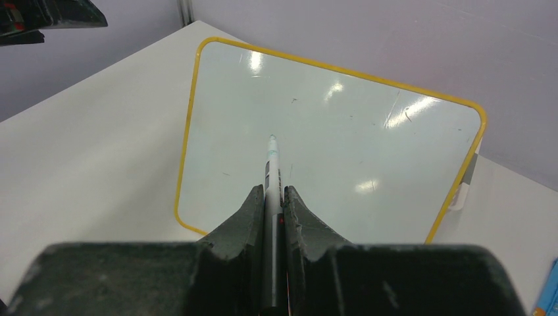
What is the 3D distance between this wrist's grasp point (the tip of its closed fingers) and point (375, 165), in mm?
210

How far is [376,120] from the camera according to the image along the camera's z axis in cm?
31.7

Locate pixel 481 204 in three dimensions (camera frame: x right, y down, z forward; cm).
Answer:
(38.6, 8.6, 53.4)

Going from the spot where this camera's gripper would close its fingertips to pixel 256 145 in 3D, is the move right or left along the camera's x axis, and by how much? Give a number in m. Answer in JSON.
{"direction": "left", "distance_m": 0.026}

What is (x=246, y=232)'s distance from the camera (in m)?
0.085

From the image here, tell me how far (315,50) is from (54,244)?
2.102ft

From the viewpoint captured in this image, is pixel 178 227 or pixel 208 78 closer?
pixel 208 78

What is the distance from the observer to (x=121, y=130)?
565 mm

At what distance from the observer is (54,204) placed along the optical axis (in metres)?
0.461

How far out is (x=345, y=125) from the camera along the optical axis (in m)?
0.330

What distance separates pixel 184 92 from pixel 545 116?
718 millimetres

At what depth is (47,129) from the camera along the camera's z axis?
0.551 meters

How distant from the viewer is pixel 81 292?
3.0cm

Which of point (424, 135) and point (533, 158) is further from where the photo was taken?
point (533, 158)

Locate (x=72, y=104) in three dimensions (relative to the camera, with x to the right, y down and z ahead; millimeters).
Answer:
(-433, -115, 596)

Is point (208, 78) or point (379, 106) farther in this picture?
point (208, 78)

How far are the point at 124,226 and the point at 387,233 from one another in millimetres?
391

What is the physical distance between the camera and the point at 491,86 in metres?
0.533

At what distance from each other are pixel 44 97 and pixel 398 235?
775 mm

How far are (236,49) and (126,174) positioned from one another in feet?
1.024

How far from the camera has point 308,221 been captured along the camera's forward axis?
94 millimetres

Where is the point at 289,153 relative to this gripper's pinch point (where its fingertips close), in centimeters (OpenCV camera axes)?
(1.7, -2.4, 21.1)

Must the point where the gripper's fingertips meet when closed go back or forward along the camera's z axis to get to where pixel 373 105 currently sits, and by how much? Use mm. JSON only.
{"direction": "forward", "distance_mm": 165}

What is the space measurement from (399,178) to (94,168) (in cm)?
50.3

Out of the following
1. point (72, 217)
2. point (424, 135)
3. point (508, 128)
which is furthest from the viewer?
point (508, 128)

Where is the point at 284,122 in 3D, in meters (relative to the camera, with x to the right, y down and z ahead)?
(0.009, -0.046, 0.355)

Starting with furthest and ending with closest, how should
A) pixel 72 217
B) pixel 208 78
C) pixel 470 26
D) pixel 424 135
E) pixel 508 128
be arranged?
pixel 508 128 → pixel 470 26 → pixel 72 217 → pixel 208 78 → pixel 424 135
